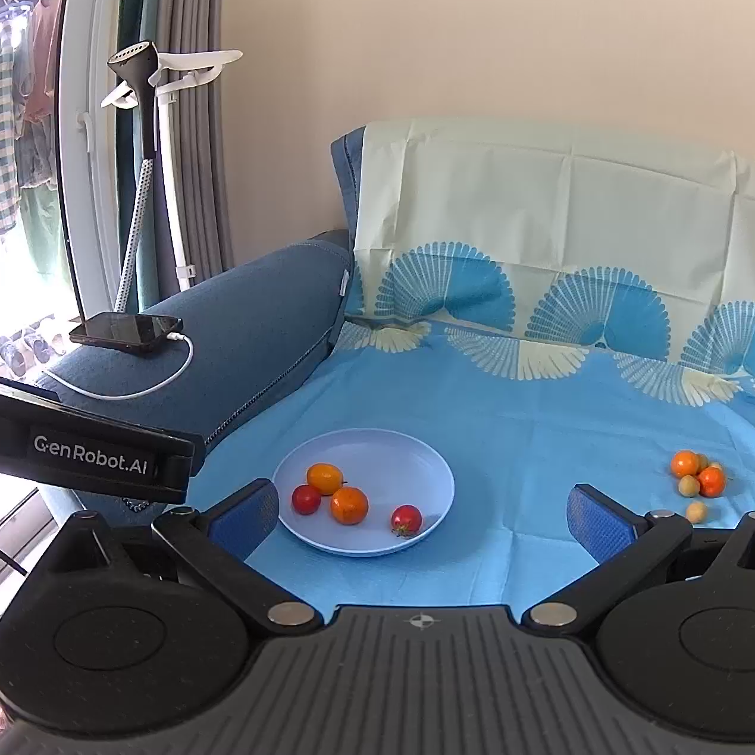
Prompt: width of the orange fruit at (x=350, y=503) more than 2.4 cm? Answer yes or no.
Response: yes

Prompt: hey, in this photo is the phone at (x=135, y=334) on the left or right side of the pale blue plate at (x=397, y=469)?
Response: left

Prompt: In the photo, is the red tomato at (x=406, y=517) right or left of the phone?
Response: right

Prompt: In this photo, would you say the phone is down or up from the red tomato at (x=406, y=517)?
Response: up

Prompt: To bring the phone to the orange fruit at (x=350, y=503), is the motion to the right or to the left in the image?
Response: right

